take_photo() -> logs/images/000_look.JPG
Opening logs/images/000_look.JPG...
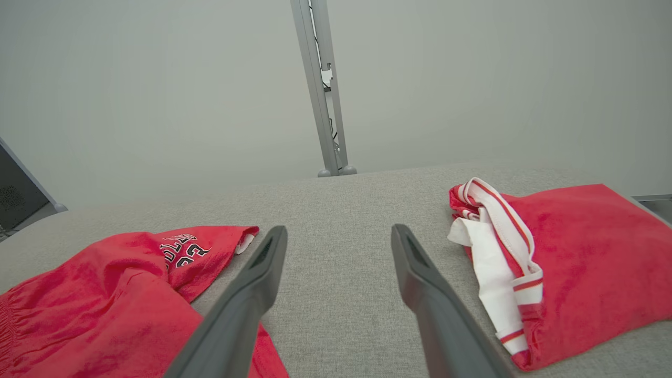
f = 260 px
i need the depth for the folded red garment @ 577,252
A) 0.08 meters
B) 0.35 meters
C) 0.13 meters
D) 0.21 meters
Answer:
D) 0.21 meters
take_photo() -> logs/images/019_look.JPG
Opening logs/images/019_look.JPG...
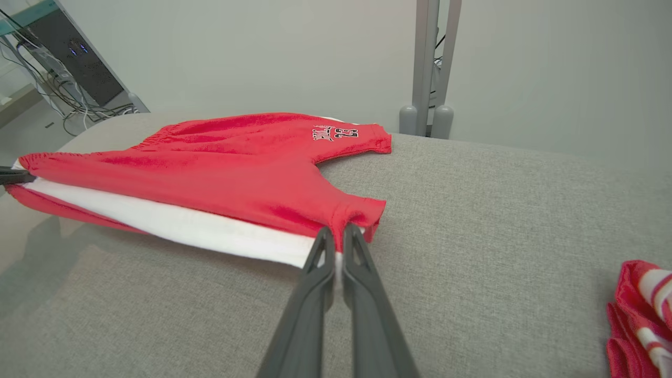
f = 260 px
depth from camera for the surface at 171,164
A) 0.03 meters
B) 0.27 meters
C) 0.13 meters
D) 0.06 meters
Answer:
B) 0.27 meters
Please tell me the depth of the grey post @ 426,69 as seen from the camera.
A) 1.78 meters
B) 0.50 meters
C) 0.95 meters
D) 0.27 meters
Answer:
B) 0.50 meters
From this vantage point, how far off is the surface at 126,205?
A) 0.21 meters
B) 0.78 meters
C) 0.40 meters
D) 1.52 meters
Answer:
A) 0.21 meters
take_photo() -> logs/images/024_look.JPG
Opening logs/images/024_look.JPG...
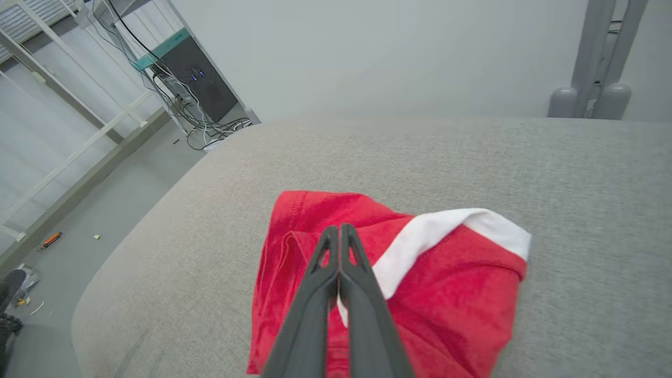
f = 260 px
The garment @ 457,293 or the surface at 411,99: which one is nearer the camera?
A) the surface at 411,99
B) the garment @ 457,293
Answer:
B) the garment @ 457,293
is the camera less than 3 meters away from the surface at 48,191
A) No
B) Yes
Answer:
B) Yes
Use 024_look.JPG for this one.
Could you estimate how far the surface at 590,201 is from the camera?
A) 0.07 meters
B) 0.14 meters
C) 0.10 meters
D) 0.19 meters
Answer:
D) 0.19 meters
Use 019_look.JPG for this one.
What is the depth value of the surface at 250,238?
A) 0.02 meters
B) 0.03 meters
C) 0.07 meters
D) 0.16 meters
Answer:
D) 0.16 meters
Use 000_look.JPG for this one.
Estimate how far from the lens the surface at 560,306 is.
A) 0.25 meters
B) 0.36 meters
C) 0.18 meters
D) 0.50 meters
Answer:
C) 0.18 meters
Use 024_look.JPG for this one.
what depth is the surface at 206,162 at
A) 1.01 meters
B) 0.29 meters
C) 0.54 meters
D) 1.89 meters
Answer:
C) 0.54 meters
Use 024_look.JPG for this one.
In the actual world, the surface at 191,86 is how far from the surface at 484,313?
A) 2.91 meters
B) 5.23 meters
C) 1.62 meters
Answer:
C) 1.62 meters
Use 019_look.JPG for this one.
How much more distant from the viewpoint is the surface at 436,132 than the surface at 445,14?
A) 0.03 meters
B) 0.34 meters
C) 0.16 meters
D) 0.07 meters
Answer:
C) 0.16 meters
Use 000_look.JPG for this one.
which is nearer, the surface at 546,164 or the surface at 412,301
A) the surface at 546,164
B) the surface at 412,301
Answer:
B) the surface at 412,301
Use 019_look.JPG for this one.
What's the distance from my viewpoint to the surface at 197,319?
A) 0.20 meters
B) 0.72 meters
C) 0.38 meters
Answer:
A) 0.20 meters
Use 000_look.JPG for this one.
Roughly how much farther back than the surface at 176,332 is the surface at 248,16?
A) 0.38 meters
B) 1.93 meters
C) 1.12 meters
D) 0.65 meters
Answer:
A) 0.38 meters
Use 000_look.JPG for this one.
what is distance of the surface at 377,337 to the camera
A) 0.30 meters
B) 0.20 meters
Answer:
B) 0.20 meters
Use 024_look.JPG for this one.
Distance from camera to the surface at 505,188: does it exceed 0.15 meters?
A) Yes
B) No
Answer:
A) Yes
